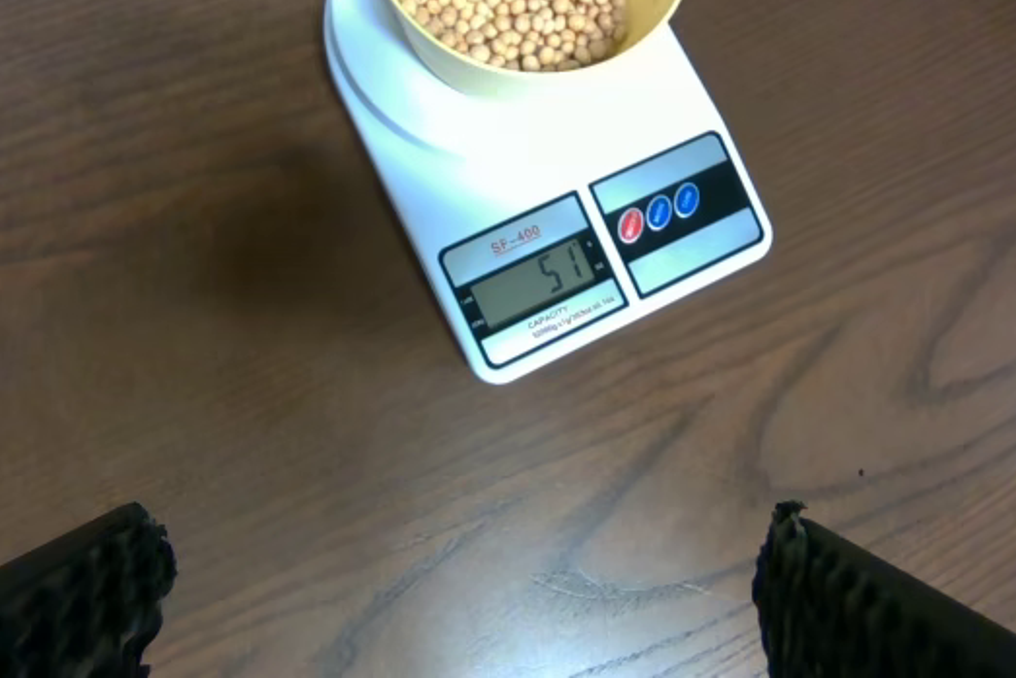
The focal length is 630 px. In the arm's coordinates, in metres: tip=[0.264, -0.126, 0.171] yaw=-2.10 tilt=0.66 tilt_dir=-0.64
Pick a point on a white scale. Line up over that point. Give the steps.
White scale: pixel (575, 201)
Where the gripper would land: (434, 492)
Gap right in the image ≈ 0.059 m
Gap up in the image ≈ 0.124 m
Image right, in the arm's axes = (cos(yaw), sin(yaw)) = (cos(-2.10), sin(-2.10)) = (-0.505, -0.863)
Image up, in the arm's axes = (-sin(yaw), cos(yaw)) = (0.863, -0.505)
Move = gap right · image right + gap up · image up = 0.059 · (-0.505, -0.863) + 0.124 · (0.863, -0.505) = (0.077, -0.114) m
Goal = tip + move = (0.264, -0.126) + (0.077, -0.114) = (0.341, -0.240) m
Length of the move = √(0.077² + (-0.114)²) = 0.138 m
Lined up to begin with (within 0.02 m)? 0.138 ≥ 0.02, so no
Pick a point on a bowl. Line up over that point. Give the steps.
Bowl: pixel (455, 65)
Where the gripper would land: (434, 492)
Gap right in the image ≈ 0.002 m
Gap up in the image ≈ 0.153 m
Image right, in the arm's axes = (cos(yaw), sin(yaw)) = (cos(-2.10), sin(-2.10)) = (-0.505, -0.863)
Image up, in the arm's axes = (-sin(yaw), cos(yaw)) = (0.863, -0.505)
Move = gap right · image right + gap up · image up = 0.002 · (-0.505, -0.863) + 0.153 · (0.863, -0.505) = (0.131, -0.079) m
Goal = tip + move = (0.264, -0.126) + (0.131, -0.079) = (0.395, -0.205) m
Length of the move = √(0.131² + (-0.079)²) = 0.153 m
Lined up to begin with (within 0.02 m)? 0.153 ≥ 0.02, so no
